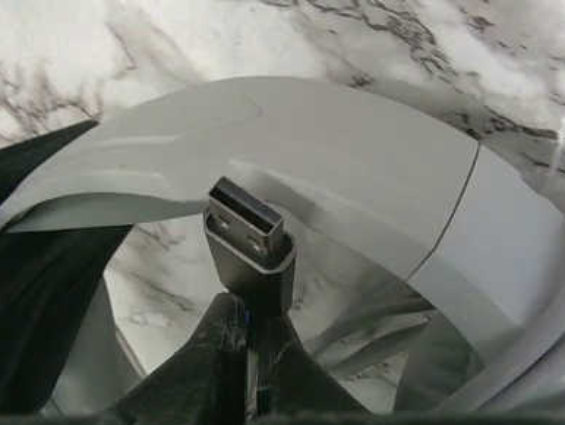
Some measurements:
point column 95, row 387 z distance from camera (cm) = 18.6
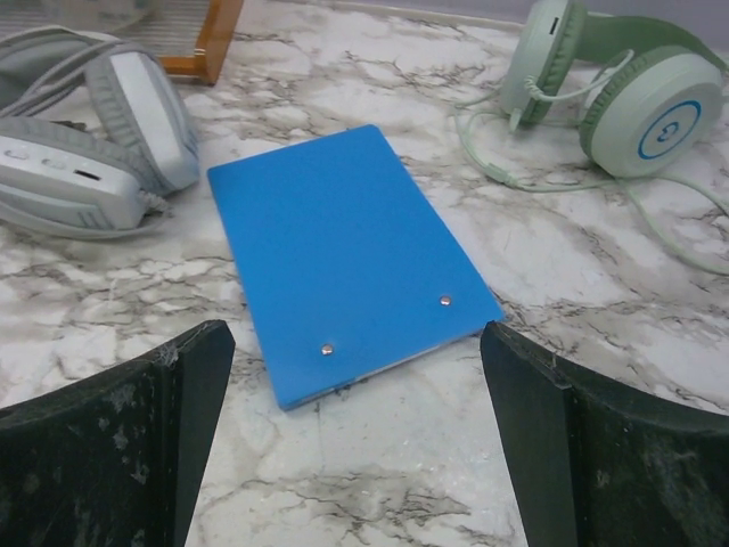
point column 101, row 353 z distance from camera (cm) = 30.7
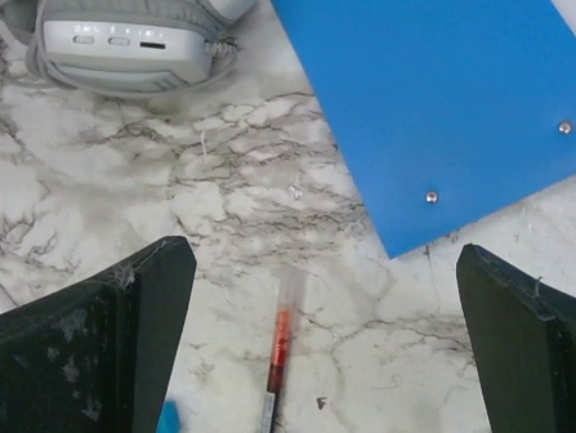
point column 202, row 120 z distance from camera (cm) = 38.2
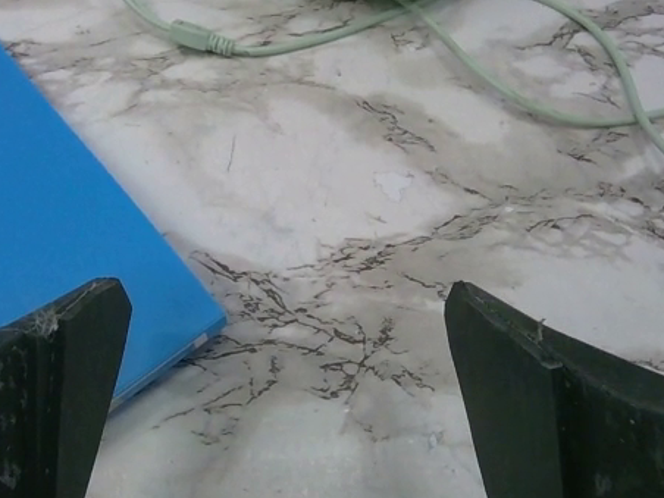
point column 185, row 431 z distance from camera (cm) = 18.7
